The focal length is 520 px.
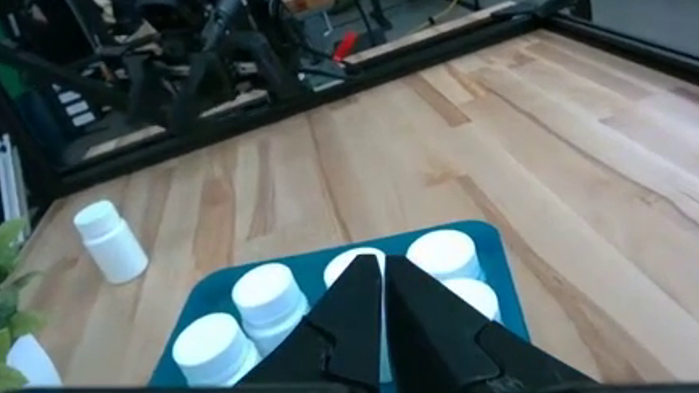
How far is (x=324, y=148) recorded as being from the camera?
60.4 centimetres

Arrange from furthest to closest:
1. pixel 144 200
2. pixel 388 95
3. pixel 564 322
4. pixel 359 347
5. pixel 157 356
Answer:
pixel 388 95 → pixel 144 200 → pixel 157 356 → pixel 564 322 → pixel 359 347

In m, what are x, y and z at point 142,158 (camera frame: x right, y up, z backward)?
(-0.287, 0.052, -0.720)

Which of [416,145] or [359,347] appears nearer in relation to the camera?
[359,347]

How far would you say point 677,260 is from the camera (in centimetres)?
31.7

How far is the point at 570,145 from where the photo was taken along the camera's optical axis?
1.499ft

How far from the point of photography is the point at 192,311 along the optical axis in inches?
12.00

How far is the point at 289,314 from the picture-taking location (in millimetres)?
287

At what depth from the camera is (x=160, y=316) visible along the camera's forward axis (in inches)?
16.55

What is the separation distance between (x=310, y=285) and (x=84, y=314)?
25.6 cm

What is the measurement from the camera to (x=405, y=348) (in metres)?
0.09

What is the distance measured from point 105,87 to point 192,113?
0.24 metres

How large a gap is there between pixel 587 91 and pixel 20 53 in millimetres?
660

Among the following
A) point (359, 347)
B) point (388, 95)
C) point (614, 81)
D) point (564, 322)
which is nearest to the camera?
point (359, 347)

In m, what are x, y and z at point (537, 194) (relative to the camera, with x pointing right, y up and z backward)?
(0.147, 0.002, -0.414)

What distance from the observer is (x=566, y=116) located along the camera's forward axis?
1.641 feet

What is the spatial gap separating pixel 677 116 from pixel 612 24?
2.89m

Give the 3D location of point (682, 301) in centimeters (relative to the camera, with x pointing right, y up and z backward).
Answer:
(18.4, -5.8, -29.1)

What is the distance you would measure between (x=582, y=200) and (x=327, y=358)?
37.0 centimetres

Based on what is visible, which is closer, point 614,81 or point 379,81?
point 614,81

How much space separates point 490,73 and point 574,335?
42.2 cm

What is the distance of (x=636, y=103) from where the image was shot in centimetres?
48.1

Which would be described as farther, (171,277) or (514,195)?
(171,277)
